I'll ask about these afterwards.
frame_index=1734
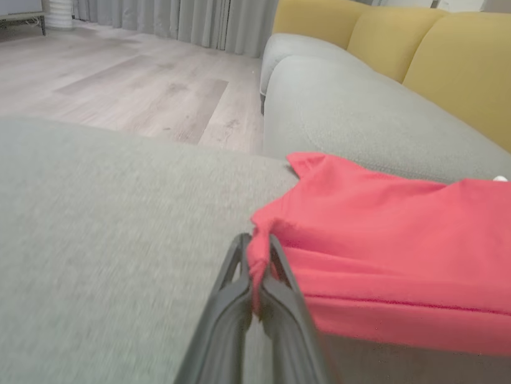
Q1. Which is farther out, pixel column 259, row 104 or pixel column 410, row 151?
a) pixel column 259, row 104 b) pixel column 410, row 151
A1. a) pixel column 259, row 104

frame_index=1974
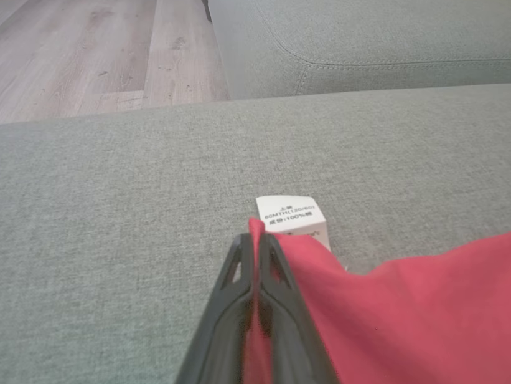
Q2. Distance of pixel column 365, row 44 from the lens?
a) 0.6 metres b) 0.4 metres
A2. b) 0.4 metres

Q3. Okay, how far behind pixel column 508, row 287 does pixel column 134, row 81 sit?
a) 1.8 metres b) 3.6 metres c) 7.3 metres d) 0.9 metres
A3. d) 0.9 metres

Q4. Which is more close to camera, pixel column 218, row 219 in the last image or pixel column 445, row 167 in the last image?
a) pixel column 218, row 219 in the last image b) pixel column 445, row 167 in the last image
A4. a) pixel column 218, row 219 in the last image

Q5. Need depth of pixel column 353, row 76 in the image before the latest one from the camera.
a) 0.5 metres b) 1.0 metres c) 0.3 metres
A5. b) 1.0 metres

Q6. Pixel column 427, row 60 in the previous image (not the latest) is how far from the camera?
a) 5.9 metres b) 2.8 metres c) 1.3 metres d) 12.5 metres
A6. c) 1.3 metres

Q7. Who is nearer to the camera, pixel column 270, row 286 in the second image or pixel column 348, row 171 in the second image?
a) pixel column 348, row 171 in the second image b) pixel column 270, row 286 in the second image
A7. b) pixel column 270, row 286 in the second image

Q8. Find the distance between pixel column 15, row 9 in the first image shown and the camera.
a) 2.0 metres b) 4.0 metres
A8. a) 2.0 metres

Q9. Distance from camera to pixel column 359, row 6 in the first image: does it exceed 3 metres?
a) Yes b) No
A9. b) No

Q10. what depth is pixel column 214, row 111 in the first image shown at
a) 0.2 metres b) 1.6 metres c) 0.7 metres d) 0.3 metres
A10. b) 1.6 metres

